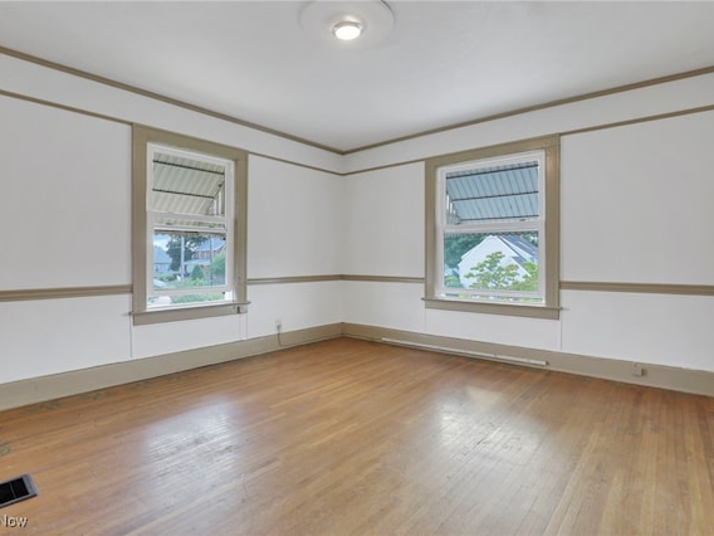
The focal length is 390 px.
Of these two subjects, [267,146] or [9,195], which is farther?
[267,146]

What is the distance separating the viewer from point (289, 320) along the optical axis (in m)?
5.29

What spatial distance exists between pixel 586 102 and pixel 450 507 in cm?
393

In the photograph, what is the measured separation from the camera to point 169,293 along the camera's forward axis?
4095 millimetres

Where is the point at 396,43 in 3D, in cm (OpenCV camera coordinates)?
(30, -169, 297)

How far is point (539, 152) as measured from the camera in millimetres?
4265

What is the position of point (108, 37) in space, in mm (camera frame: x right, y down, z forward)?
(-1831, -1701, 2924)

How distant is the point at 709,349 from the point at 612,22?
9.06 ft

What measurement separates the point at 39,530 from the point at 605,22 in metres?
4.29

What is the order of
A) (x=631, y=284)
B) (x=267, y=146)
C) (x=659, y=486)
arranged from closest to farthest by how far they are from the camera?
(x=659, y=486) → (x=631, y=284) → (x=267, y=146)

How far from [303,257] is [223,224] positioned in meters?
1.25

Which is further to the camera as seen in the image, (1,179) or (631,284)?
(631,284)

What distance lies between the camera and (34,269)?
3216 millimetres

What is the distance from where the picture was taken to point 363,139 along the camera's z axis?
212 inches

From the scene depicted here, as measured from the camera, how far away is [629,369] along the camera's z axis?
12.1ft

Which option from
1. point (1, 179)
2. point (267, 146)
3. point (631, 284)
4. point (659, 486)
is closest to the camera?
point (659, 486)

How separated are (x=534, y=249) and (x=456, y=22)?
2537 millimetres

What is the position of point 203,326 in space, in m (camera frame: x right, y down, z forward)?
(-1.70, 0.64, 4.36)

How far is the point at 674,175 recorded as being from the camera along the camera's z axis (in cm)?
347

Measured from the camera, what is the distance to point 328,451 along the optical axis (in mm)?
2425

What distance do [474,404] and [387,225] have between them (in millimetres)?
2946

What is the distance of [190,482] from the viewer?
6.82 ft

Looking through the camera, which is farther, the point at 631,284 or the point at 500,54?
the point at 631,284
